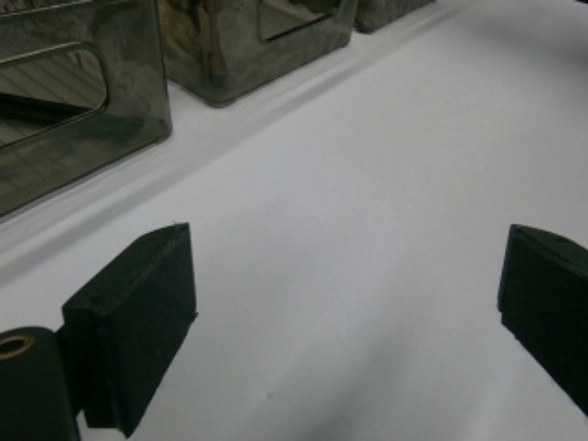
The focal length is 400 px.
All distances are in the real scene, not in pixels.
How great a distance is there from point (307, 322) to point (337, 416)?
36mm

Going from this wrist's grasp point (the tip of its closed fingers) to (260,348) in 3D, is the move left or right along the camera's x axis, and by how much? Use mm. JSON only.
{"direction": "left", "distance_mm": 27}

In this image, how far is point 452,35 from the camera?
0.361m

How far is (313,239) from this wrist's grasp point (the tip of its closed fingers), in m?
0.074

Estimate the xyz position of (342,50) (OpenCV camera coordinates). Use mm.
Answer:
(40, -137, 319)

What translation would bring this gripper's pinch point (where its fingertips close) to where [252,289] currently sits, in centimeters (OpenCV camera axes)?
(-3.2, 2.1, 5.3)

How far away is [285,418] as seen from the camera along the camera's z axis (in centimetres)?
13.4

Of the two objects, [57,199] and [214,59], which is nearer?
[57,199]

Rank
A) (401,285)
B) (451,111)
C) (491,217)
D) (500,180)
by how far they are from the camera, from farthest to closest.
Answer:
(451,111), (500,180), (491,217), (401,285)

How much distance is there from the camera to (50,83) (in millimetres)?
248

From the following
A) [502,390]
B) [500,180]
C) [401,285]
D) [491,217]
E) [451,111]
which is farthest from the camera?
[451,111]

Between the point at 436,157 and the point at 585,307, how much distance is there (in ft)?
0.593

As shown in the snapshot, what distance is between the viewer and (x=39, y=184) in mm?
180

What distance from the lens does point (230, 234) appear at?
0.185 meters

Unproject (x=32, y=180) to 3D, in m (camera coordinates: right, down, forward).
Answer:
(-0.113, -0.017, 0.176)

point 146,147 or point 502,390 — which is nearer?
point 502,390

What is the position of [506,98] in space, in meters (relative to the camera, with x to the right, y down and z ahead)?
(0.162, -0.093, 0.295)

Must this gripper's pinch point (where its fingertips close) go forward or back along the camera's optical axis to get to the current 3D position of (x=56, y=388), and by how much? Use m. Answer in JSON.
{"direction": "back", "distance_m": 0.060}

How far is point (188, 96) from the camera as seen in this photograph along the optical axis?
0.836ft

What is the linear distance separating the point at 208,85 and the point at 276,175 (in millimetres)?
74

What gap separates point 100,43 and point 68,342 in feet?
0.469

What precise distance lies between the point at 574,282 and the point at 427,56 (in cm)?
30.3

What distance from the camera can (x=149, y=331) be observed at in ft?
0.255

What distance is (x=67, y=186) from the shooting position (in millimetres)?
195

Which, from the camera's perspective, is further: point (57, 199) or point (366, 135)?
point (366, 135)

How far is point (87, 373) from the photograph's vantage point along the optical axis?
6.8 cm

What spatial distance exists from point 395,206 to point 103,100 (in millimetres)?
149
